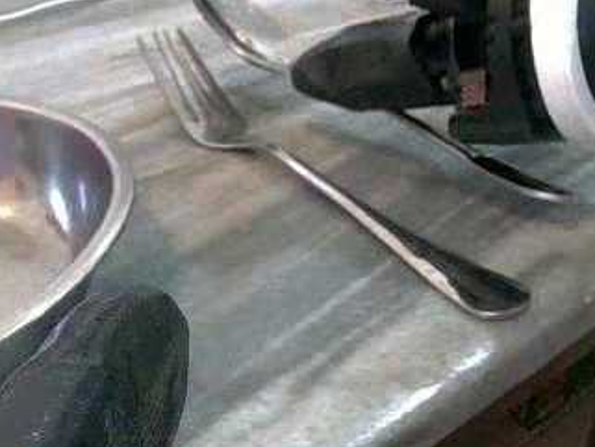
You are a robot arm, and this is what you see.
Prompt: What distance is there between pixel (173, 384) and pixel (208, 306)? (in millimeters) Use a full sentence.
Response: In the real scene, pixel (173, 384) and pixel (208, 306) are separated by 112 mm, point to point.

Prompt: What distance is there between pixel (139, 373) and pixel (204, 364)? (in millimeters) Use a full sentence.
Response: In the real scene, pixel (139, 373) and pixel (204, 364) are separated by 107 mm, point to point.

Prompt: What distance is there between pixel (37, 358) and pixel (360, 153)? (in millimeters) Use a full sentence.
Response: In the real scene, pixel (37, 358) and pixel (360, 153) are separated by 217 mm, point to point.

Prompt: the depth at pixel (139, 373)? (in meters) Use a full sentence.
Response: The depth of pixel (139, 373) is 0.08 m.

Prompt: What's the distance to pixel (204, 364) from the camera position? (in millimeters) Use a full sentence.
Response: The estimated depth of pixel (204, 364) from the camera is 189 mm.

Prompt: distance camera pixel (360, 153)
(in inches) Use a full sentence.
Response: Pixel (360, 153) sits 11 in from the camera.

